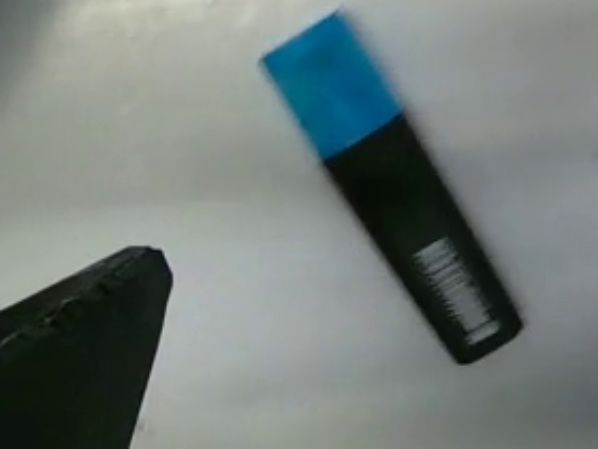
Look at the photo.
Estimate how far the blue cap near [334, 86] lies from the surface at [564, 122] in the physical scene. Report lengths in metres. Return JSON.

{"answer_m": 0.067}

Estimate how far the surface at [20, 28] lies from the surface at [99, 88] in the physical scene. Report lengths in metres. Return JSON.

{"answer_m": 0.026}

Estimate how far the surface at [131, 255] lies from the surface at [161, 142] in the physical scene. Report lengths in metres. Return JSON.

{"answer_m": 0.101}

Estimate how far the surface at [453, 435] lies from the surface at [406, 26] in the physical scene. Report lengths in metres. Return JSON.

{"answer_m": 0.123}

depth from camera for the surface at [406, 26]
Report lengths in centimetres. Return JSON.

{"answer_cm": 22.9}

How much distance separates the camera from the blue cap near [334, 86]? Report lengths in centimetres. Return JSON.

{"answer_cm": 22.0}

